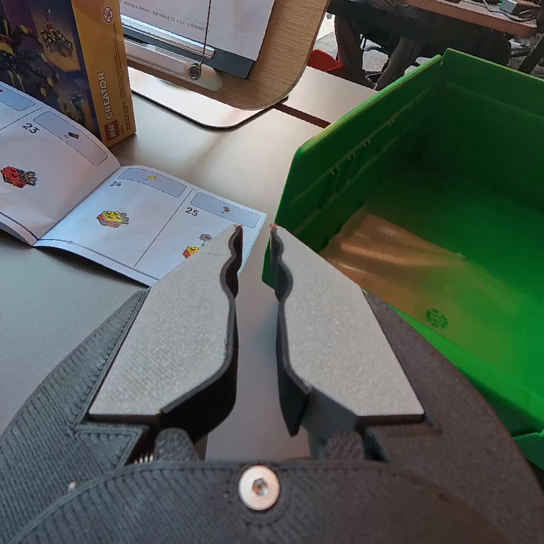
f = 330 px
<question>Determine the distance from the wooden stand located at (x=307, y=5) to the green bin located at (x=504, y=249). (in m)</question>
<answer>0.255 m.</answer>
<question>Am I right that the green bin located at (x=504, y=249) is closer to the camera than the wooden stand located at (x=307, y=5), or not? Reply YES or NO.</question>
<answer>NO.</answer>
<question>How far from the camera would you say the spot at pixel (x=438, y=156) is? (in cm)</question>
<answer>36.0 cm.</answer>
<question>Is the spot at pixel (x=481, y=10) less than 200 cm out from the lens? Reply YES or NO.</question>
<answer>YES.</answer>
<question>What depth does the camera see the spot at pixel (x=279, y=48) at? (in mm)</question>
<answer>254 mm.</answer>
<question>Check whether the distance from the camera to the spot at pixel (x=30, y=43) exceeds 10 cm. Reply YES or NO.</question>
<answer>YES.</answer>
